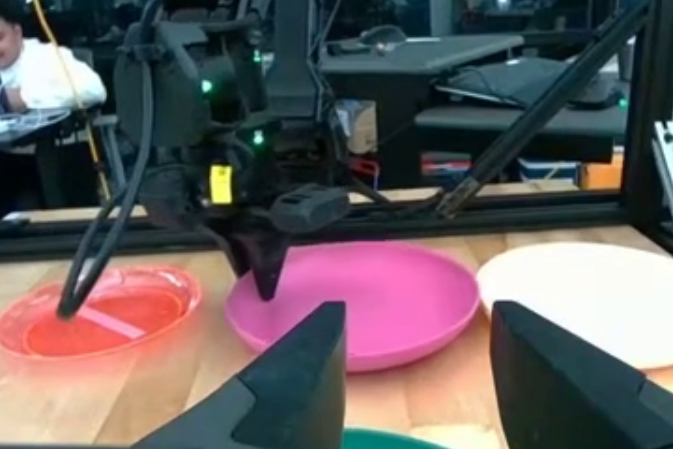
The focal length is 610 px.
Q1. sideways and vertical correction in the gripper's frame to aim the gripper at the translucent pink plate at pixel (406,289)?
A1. 2.7cm right, 17.6cm down.

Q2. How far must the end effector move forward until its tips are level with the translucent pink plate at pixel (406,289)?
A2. About 36.6cm.

